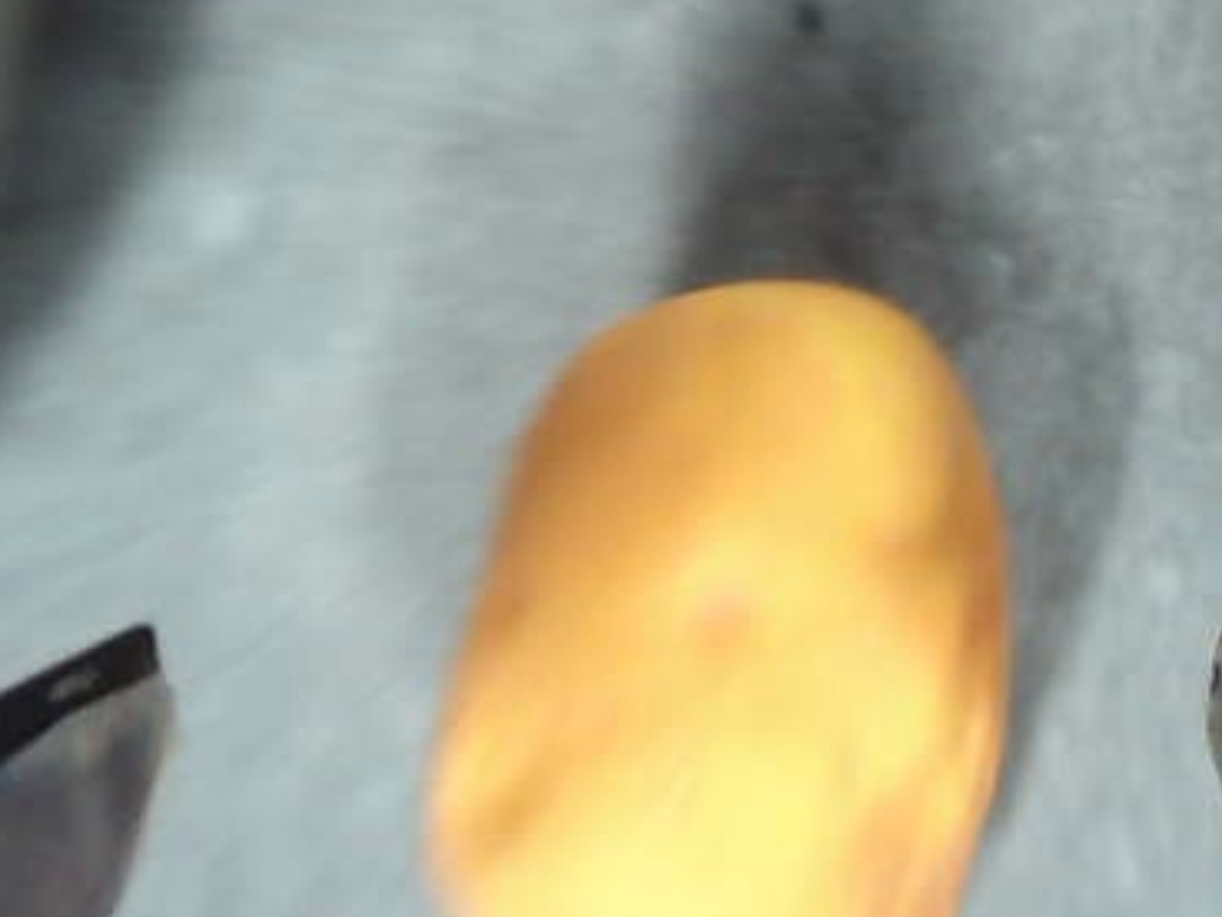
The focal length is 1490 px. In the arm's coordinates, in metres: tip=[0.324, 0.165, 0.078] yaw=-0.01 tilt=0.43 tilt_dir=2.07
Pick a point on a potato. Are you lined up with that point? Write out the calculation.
Potato: pixel (718, 755)
Going straight down, the gripper lands at: (723, 642)
Gap right in the image ≈ 0.000 m
Gap up in the image ≈ -0.011 m
Image right, in the arm's axes = (cos(yaw), sin(yaw)) = (cos(-0.01), sin(-0.01)) = (1.000, -0.010)
Image up, in the arm's axes = (-sin(yaw), cos(yaw)) = (0.010, 1.000)
Move = gap right × image right + gap up × image up = 0.000 × (1.000, -0.010) + (-0.011) × (0.010, 1.000) = (0.000, -0.011) m
Target = tip + move = (0.324, 0.165) + (0.000, -0.011) = (0.324, 0.154) m
Distance to move = √(0.000² + (-0.011)²) = 0.011 m
Lined up (within 0.02 m)? 0.011 < 0.02, so yes
